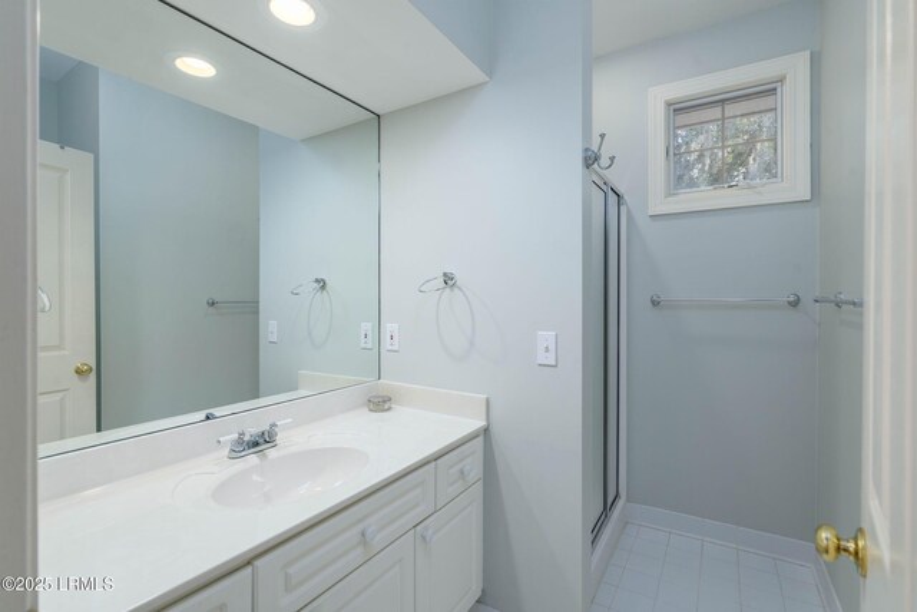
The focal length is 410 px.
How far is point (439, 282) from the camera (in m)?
1.774
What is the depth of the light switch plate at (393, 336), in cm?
191.4
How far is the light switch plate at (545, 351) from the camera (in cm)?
153.1
